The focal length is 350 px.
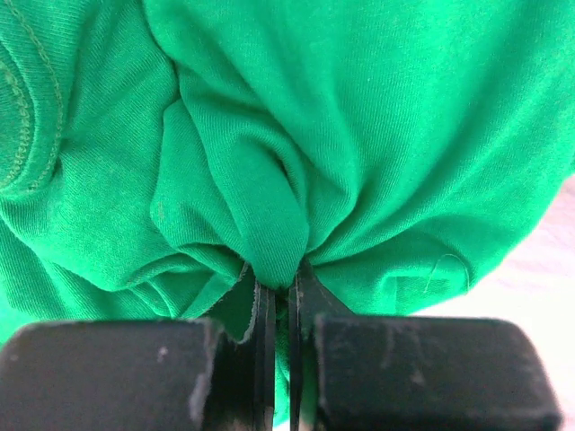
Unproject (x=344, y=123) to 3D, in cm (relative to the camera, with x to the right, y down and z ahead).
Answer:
(2.0, -3.4, 12.7)

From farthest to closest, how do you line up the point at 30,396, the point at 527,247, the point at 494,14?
the point at 527,247 > the point at 494,14 > the point at 30,396

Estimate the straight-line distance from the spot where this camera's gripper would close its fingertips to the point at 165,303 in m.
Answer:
0.053

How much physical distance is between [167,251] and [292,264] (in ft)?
0.184

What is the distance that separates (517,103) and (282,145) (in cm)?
8.6

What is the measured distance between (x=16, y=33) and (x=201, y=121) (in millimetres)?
60

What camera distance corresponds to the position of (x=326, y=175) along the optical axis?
5.07 inches

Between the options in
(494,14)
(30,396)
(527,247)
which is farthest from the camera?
(527,247)

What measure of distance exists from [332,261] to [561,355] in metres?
0.161

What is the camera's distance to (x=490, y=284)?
0.580 feet

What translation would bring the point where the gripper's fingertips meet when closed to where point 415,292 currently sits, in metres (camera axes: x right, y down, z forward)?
(0.060, 0.015, 0.006)

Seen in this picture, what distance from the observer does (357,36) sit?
0.395 ft

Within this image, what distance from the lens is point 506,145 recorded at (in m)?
0.133

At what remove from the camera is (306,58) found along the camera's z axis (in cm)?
12.3

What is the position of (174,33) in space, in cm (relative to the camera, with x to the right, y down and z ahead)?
(-3.9, -6.4, 12.1)

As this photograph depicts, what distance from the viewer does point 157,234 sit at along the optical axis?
140mm

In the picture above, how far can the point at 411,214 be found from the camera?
137 mm

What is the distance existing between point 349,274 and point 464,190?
57mm

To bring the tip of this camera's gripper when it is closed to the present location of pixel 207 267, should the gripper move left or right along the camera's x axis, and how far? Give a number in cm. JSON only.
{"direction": "left", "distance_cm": 3.1}

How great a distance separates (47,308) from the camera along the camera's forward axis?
0.144 m

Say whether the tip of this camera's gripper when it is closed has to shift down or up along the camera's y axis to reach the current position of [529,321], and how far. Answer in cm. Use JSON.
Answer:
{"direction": "down", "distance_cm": 3.8}

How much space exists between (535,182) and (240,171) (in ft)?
0.380

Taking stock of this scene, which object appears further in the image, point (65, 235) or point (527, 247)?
point (527, 247)

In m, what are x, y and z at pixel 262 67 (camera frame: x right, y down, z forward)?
(-0.009, -0.052, 0.123)

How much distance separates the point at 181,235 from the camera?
0.441 feet

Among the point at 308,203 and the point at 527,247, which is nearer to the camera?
the point at 308,203

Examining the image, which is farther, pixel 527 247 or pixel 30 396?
pixel 527 247
